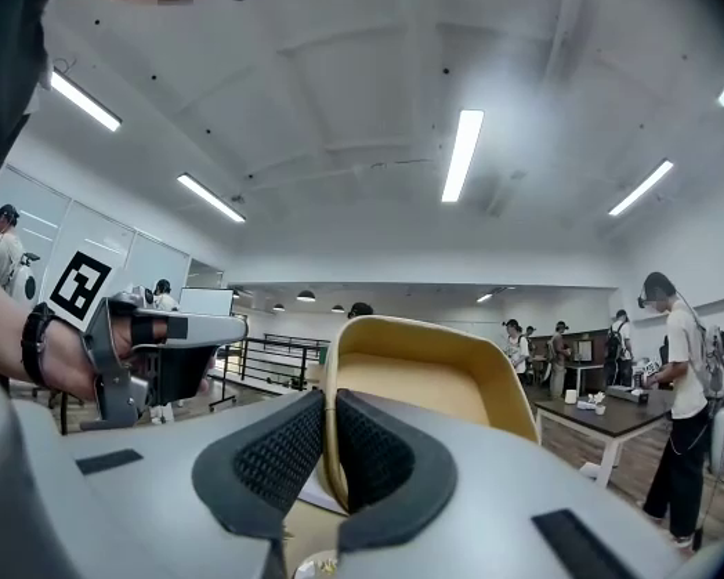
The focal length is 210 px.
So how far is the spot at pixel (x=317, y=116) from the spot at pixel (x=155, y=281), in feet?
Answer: ~11.8 feet
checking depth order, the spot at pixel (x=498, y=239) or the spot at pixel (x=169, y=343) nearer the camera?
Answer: the spot at pixel (x=169, y=343)
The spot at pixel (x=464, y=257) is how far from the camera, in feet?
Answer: ~11.6 feet
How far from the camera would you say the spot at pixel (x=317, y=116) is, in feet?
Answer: ~7.3 feet
